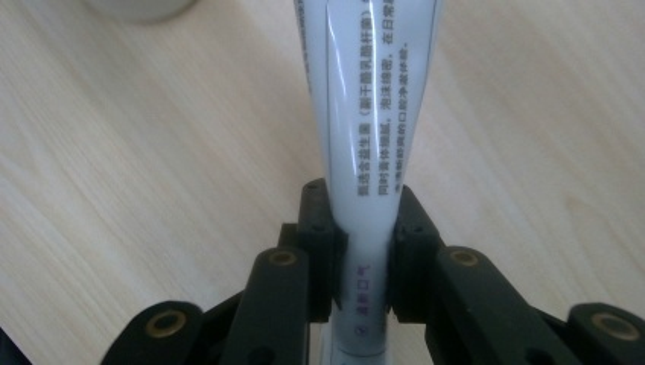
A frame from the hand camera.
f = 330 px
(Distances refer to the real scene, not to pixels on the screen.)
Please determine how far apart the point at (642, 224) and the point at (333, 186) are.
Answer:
7.2 inches
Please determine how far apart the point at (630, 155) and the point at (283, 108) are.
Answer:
6.9 inches
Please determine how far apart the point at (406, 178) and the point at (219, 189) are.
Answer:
3.6 inches
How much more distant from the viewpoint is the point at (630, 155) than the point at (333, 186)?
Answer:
3.5 inches
